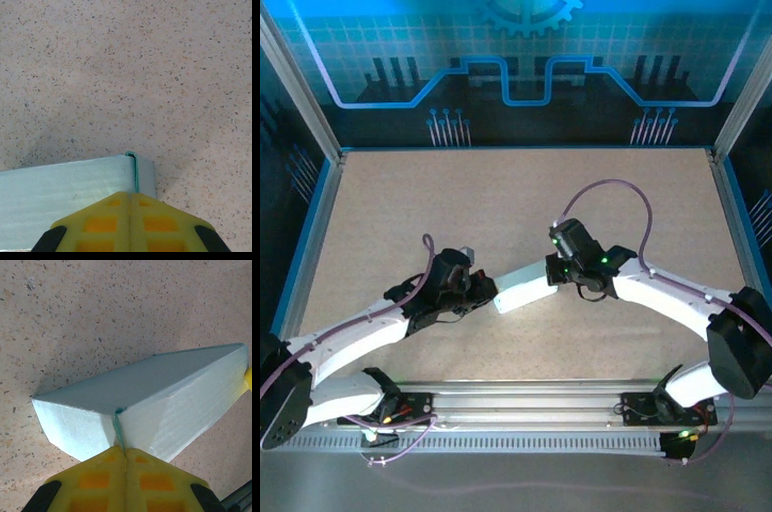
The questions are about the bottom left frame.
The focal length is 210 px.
camera to the point at (220, 319) distance pls
36.6 cm.

For my depth test, please say which of the box at (164, 386) and the point at (32, 471) is the farther object.
The point at (32, 471).

By what amount is the point at (209, 277) deeper than the point at (12, 379)?
18.3 cm.

Need the closer of the point at (245, 313) and the point at (39, 463) to the camera.
The point at (39, 463).

